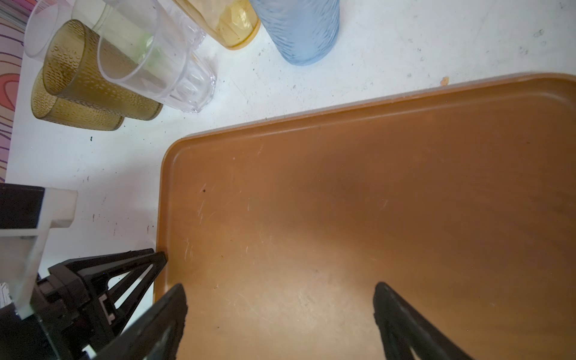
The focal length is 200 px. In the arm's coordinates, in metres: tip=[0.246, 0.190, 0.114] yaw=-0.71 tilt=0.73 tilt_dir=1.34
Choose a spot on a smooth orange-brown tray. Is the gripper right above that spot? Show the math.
Smooth orange-brown tray: pixel (418, 191)
Where the gripper would land: (314, 255)
Error right in the image ≈ 0.086 m
Error up in the image ≈ 0.052 m
Image right, in the arm's axes = (cos(yaw), sin(yaw)) = (cos(-0.71), sin(-0.71)) = (0.758, -0.652)
Image up, in the arm's axes = (-sin(yaw), cos(yaw)) = (0.652, 0.758)
Move = error right · image right + error up · image up = 0.086 · (0.758, -0.652) + 0.052 · (0.652, 0.758) = (0.099, -0.017) m
Target = tip + move = (0.246, 0.190) + (0.099, -0.017) = (0.345, 0.173) m
Length of the move = √(0.099² + (-0.017)²) = 0.100 m
Lined up (within 0.02 m)? 0.100 ≥ 0.02, so no
